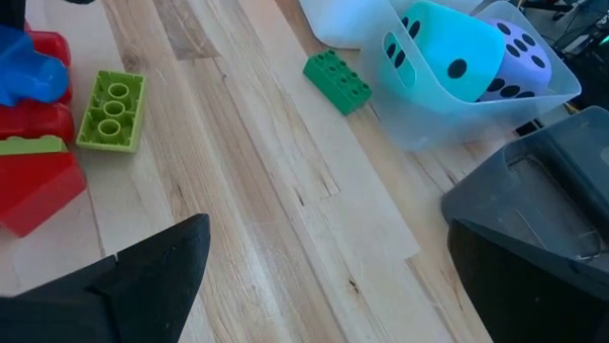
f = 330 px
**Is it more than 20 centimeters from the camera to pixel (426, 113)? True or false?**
true

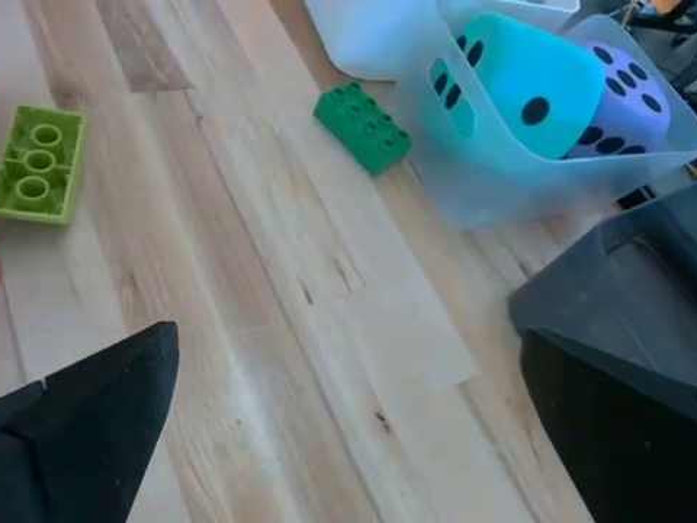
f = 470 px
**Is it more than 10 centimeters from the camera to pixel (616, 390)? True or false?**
false

